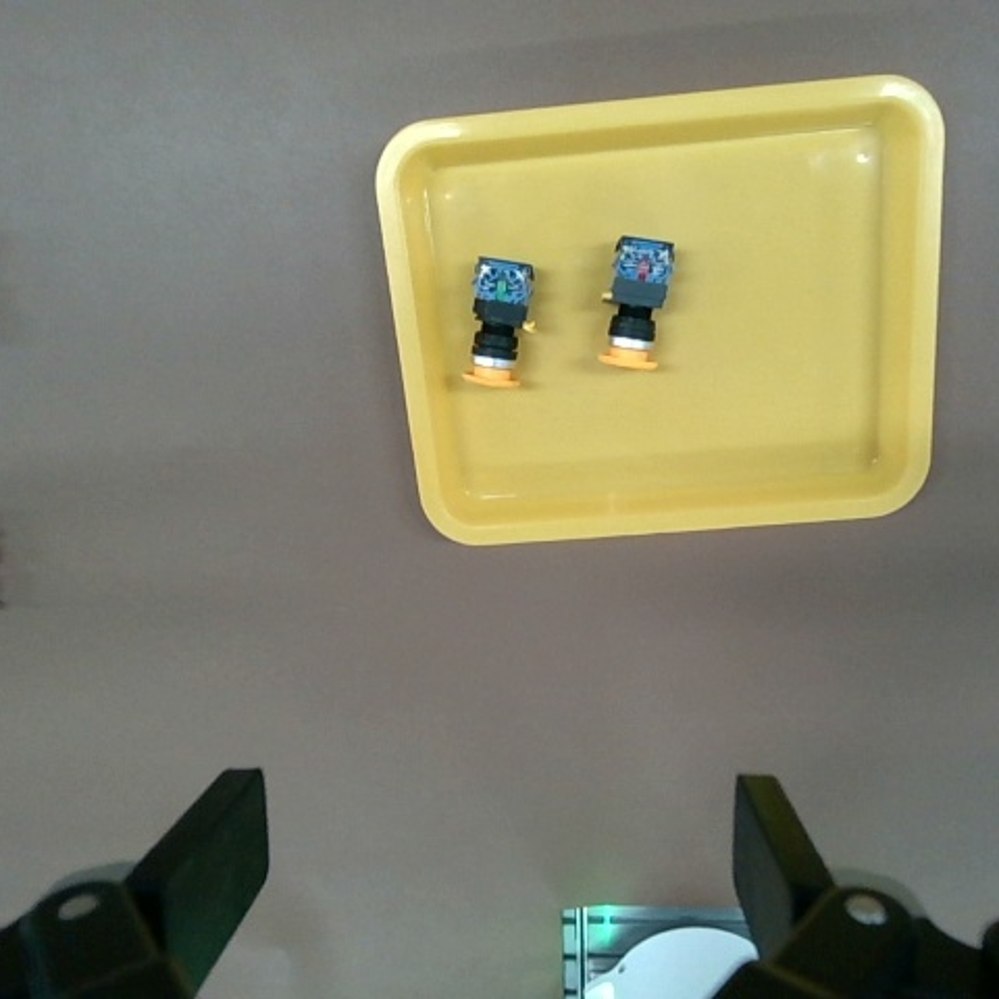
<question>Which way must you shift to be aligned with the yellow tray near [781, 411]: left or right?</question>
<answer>right</answer>
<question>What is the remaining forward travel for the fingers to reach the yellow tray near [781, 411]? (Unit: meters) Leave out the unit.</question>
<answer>0.38</answer>
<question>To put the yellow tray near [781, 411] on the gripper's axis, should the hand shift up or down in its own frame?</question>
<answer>up</answer>
